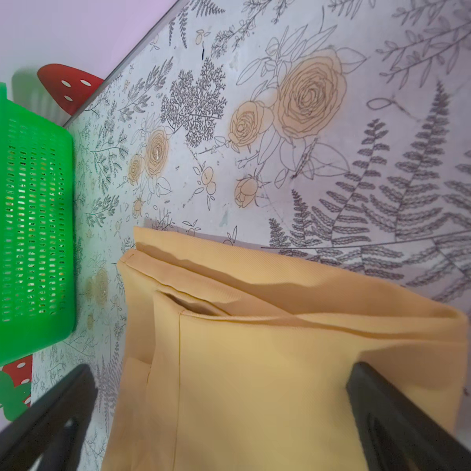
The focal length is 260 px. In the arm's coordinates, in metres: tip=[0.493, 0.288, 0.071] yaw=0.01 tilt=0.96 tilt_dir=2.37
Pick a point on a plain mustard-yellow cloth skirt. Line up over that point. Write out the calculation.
Plain mustard-yellow cloth skirt: at (251, 327)
Spot straight below the gripper: (284, 357)
Error right in the picture: about -0.018 m
Error up in the picture: about 0.010 m
Picture right, in the arm's axes = (cos(yaw), sin(yaw)) = (cos(0.01), sin(0.01)) = (1.000, 0.010)
Picture up, in the arm's axes = (-sin(yaw), cos(yaw)) = (-0.010, 1.000)
Move = error right * picture right + error up * picture up = -0.018 * (1.000, 0.010) + 0.010 * (-0.010, 1.000) = (-0.018, 0.010) m
New position = tip + move = (0.493, 0.288) + (-0.018, 0.010) = (0.475, 0.298) m
Distance to move = sqrt((-0.018)^2 + 0.010^2) = 0.021 m
Lined up to begin with (within 0.02 m)? 0.021 >= 0.02, so no
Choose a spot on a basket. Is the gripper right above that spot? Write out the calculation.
Basket: at (23, 262)
Spot straight below the gripper: (284, 357)
Error right in the picture: about -0.337 m
Error up in the picture: about 0.047 m
Picture right, in the arm's axes = (cos(yaw), sin(yaw)) = (cos(0.01), sin(0.01)) = (1.000, 0.010)
Picture up, in the arm's axes = (-sin(yaw), cos(yaw)) = (-0.010, 1.000)
Move = error right * picture right + error up * picture up = -0.337 * (1.000, 0.010) + 0.047 * (-0.010, 1.000) = (-0.337, 0.044) m
New position = tip + move = (0.493, 0.288) + (-0.337, 0.044) = (0.156, 0.332) m
Distance to move = sqrt((-0.337)^2 + 0.044^2) = 0.340 m
Lined up (within 0.02 m)? 0.340 >= 0.02, so no
